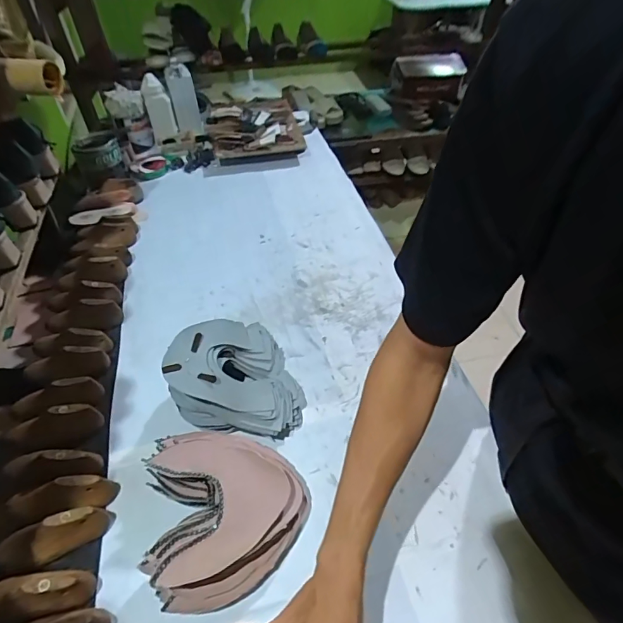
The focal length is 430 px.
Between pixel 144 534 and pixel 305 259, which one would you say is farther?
pixel 305 259

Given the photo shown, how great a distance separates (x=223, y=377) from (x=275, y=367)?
12.2cm

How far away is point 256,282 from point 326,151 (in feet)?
1.98

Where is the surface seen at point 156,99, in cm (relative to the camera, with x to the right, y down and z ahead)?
(-45.5, -62.3, 127.6)

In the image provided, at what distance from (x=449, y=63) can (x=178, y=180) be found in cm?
145.5

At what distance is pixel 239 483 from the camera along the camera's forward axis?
1.794ft

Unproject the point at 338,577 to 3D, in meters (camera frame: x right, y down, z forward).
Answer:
(0.027, 0.262, 0.427)

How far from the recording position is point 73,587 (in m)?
0.50

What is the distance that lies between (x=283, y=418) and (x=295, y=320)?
0.23m

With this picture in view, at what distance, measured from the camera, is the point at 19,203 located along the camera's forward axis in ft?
2.83

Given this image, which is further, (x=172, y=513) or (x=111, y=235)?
(x=111, y=235)

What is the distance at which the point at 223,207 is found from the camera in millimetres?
1135

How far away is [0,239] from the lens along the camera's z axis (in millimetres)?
770

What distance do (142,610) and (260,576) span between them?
0.468 feet

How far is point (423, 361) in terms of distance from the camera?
0.42 meters

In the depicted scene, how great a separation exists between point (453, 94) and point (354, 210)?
129.2 centimetres

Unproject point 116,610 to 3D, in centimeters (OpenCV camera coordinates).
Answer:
(-23.4, 35.7, 51.9)

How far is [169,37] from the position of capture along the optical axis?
5.094 feet

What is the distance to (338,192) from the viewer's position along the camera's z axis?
112.7 cm

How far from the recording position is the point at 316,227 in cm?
103.3

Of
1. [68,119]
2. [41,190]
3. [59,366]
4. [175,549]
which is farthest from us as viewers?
[68,119]

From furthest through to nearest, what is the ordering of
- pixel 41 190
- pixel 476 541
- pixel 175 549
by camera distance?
pixel 41 190, pixel 476 541, pixel 175 549

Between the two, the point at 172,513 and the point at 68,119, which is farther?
the point at 68,119
